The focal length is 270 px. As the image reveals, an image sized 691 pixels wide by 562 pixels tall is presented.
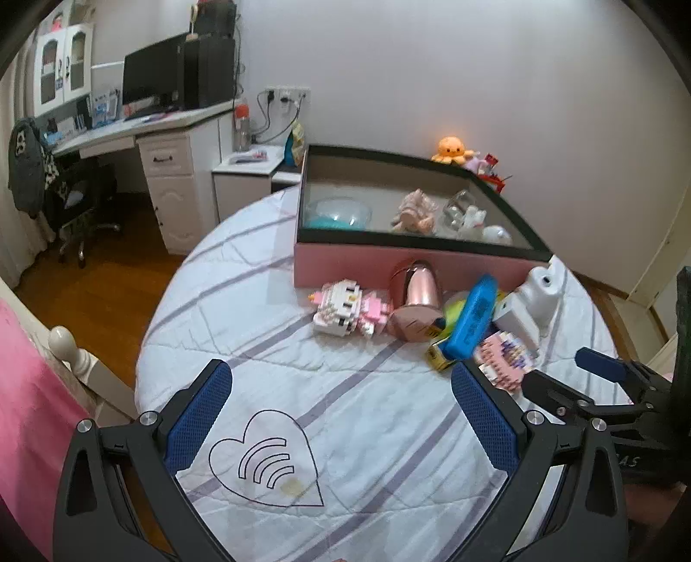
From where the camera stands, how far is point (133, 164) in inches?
55.47

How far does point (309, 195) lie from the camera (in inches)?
13.54

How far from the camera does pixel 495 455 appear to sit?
6.3cm

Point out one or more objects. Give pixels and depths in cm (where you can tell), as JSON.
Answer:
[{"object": "blue case", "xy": [471, 318], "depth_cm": 19.3}, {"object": "chair", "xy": [74, 195]}, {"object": "rose-gold bottle", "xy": [417, 298], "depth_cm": 18.6}, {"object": "blue bowl", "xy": [339, 212], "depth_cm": 29.7}, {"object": "monitor", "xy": [151, 87]}]

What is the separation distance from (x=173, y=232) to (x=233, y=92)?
2.622 ft

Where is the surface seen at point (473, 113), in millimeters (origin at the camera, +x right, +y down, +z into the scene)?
(712, -898, 1060)

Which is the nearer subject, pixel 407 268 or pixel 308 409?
pixel 308 409

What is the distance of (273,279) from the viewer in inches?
9.06

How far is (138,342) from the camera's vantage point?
0.869 meters

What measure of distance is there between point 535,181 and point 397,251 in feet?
5.445

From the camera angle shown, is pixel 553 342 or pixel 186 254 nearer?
pixel 553 342

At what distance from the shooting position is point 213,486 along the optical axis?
4.21 inches

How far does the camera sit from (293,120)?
1.180 metres

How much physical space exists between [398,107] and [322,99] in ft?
1.286

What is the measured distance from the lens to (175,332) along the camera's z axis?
0.577 ft

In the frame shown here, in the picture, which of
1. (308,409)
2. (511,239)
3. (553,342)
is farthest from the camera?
(511,239)

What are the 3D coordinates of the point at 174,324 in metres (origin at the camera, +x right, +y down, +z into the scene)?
(-0.130, 0.032, 0.180)

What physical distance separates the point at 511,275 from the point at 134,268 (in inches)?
62.36
